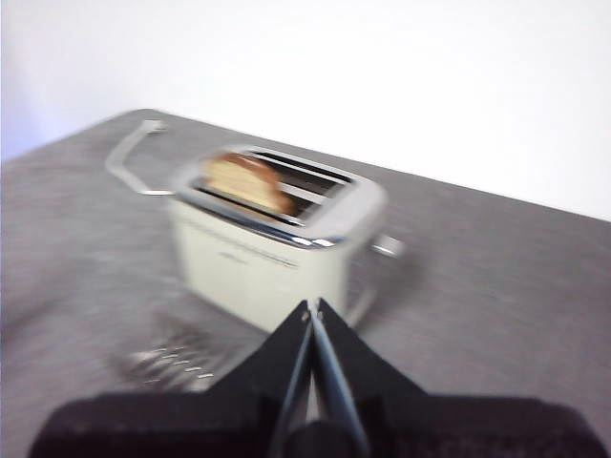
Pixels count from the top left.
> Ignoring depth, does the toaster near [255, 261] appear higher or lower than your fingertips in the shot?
In the shot, the toaster near [255, 261] appears higher than the fingertips.
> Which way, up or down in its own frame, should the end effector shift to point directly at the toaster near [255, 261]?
You'd move down.
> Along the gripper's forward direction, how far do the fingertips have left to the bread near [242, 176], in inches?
Roughly 14 inches.
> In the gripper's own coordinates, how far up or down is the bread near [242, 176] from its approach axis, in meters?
Move 0.04 meters down.
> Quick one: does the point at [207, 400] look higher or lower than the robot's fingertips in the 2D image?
The point at [207, 400] is lower in the 2D image.
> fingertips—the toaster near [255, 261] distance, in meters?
Distance is 0.35 meters.
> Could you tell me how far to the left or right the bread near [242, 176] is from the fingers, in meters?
My estimate is 0.08 meters left.
